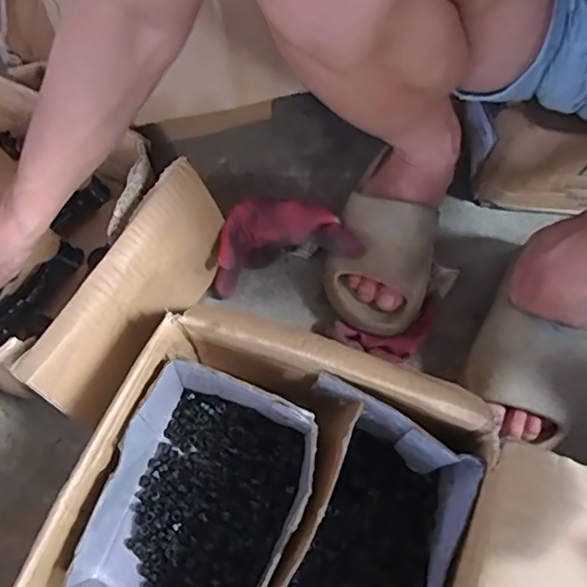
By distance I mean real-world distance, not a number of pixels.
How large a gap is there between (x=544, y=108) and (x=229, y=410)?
0.433 m

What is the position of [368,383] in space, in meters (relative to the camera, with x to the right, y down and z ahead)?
(0.061, 0.074, 0.439)

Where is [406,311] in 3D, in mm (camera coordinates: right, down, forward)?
(119, 19, 575)

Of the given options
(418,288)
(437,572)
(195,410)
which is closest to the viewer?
(437,572)

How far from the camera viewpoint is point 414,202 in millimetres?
573

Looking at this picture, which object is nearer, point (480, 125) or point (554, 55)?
point (554, 55)

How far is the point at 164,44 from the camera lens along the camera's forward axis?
1.339ft

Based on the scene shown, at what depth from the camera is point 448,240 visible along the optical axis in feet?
2.168

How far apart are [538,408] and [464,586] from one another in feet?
0.654

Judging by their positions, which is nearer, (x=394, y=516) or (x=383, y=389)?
(x=383, y=389)

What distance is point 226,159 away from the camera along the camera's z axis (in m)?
0.701

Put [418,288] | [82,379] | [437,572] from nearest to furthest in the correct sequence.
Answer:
1. [437,572]
2. [82,379]
3. [418,288]

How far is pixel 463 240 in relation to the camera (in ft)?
2.167

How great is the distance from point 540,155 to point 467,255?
0.129 m

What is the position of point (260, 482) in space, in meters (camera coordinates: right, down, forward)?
(-0.032, 0.177, 0.495)

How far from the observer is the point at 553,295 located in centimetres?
52.0

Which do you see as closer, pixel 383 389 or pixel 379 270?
pixel 383 389

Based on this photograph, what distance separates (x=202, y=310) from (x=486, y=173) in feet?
1.266

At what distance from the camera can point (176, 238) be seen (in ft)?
1.728

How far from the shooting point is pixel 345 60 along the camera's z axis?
317 millimetres

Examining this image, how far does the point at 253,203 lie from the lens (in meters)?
0.599

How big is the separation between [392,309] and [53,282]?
0.378 m

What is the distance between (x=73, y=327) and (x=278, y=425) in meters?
0.211
